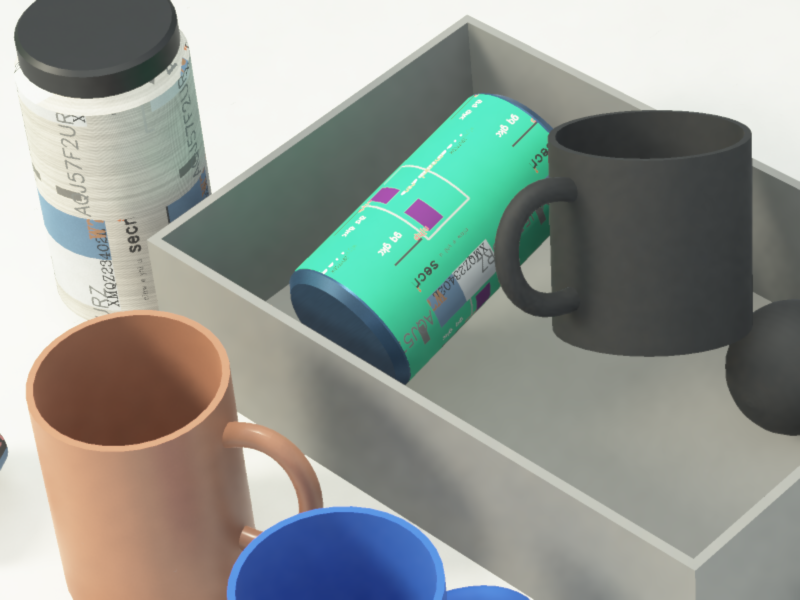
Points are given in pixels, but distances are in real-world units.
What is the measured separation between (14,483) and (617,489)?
0.256m

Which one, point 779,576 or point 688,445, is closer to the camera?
point 779,576

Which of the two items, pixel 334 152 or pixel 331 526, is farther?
pixel 334 152

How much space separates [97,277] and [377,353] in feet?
0.500

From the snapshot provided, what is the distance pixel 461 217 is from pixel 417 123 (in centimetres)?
14.3

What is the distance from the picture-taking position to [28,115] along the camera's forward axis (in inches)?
52.34

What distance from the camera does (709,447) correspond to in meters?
1.309

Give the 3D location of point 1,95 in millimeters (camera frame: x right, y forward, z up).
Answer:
(-195, 1532, 100)

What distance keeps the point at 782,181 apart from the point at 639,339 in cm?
11.8

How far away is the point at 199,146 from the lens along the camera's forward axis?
4.457 ft

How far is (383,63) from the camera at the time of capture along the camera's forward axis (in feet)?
5.008

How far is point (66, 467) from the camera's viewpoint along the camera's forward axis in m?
1.207

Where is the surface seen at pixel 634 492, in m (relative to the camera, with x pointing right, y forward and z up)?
(0.097, 1.293, -0.079)

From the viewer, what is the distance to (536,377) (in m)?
1.349

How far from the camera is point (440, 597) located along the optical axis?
1.153 meters

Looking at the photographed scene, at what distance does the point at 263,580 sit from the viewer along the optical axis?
1.193 meters

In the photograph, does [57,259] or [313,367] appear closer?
[313,367]
